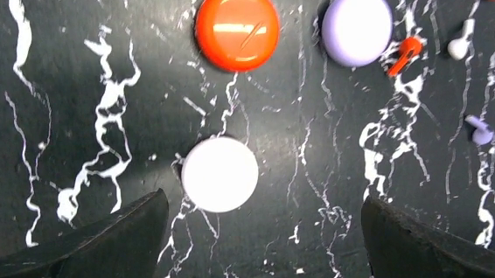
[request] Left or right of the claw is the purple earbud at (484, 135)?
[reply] right
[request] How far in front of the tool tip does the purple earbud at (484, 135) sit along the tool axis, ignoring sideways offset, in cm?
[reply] 13.0
